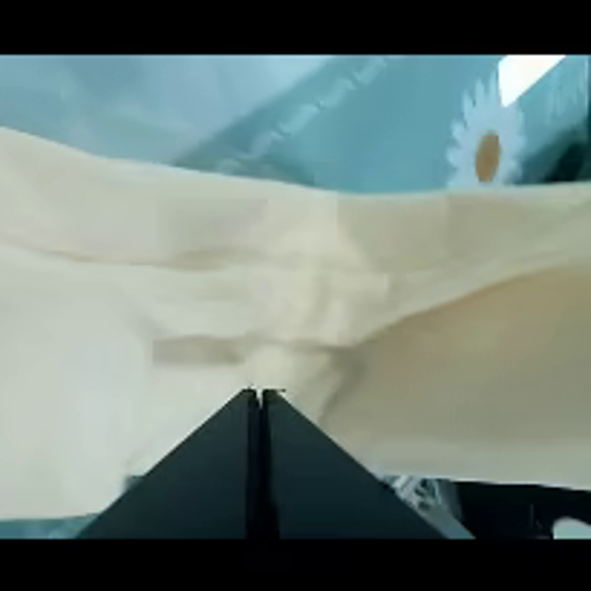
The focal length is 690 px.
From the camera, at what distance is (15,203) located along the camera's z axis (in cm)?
30.6

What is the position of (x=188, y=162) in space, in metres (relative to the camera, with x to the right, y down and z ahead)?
(-0.057, -0.070, 0.367)

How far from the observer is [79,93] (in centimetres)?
31.4

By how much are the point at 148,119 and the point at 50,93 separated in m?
0.052

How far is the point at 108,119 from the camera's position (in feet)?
1.074

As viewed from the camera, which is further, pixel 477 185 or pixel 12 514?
pixel 477 185

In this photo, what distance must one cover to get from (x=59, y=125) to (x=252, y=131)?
0.383 ft

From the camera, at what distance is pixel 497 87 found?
0.557m

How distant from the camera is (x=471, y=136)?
54.8 cm

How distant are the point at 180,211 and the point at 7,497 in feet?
0.550

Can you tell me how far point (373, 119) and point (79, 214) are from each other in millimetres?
217

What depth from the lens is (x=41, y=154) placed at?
1.014 feet

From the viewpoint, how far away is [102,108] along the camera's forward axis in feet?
1.061

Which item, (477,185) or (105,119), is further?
(477,185)

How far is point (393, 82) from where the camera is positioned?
1.531ft

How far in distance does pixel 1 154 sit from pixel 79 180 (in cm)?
3.9

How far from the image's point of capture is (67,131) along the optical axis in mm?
315

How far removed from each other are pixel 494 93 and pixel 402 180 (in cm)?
12.7

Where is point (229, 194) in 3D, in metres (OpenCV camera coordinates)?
(-0.037, -0.057, 0.389)

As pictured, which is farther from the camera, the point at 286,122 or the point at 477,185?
the point at 477,185

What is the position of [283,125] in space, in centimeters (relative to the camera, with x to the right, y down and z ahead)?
(-0.7, -10.0, 40.7)
